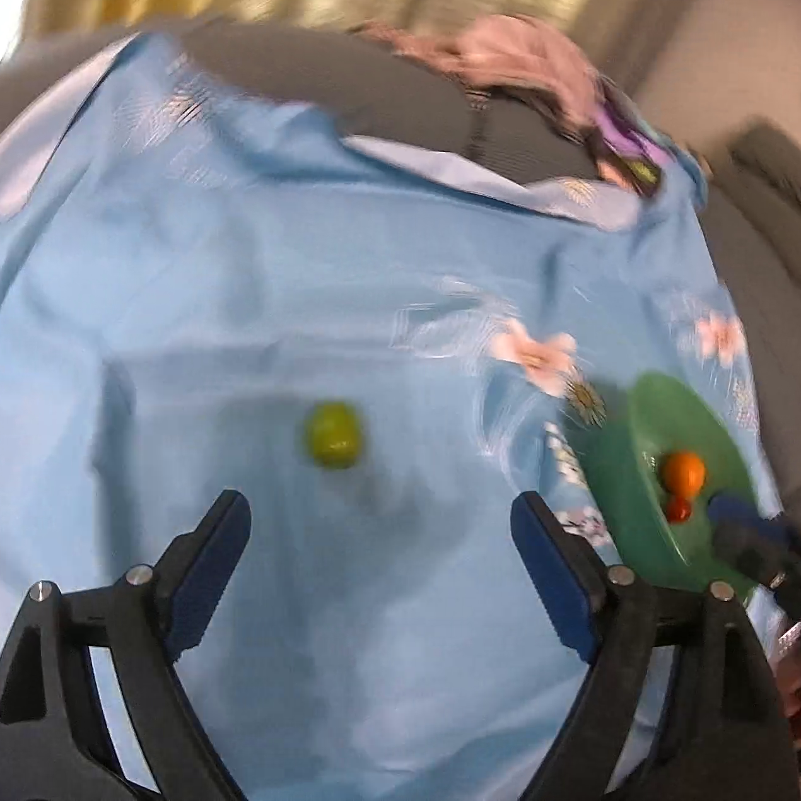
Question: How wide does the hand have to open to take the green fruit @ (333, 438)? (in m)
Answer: Around 0.032 metres, I'd say.

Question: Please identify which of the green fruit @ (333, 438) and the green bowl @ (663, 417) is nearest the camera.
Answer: That's the green fruit.

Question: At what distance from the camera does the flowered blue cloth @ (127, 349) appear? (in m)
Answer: Close to 0.192 metres.

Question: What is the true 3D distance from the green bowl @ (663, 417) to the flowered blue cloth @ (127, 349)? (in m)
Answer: ~0.437 metres

